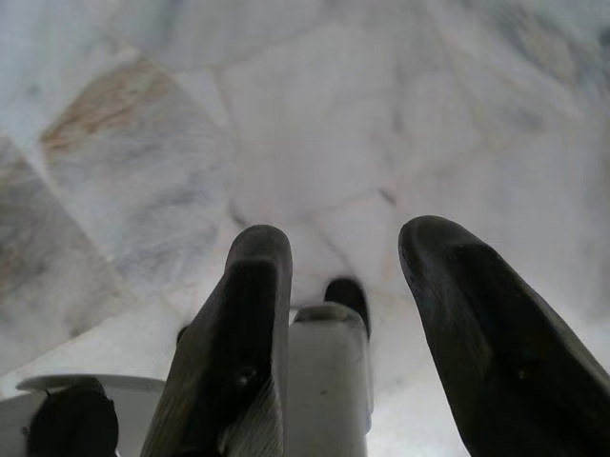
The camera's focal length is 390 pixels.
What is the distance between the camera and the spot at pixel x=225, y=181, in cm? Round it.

67 centimeters

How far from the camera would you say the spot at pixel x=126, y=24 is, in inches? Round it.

30 inches

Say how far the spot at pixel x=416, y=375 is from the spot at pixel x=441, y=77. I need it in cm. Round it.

49 centimeters

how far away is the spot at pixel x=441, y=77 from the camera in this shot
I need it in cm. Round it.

64 centimeters

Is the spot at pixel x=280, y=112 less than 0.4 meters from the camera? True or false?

False

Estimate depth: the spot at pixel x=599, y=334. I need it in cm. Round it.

59 centimeters

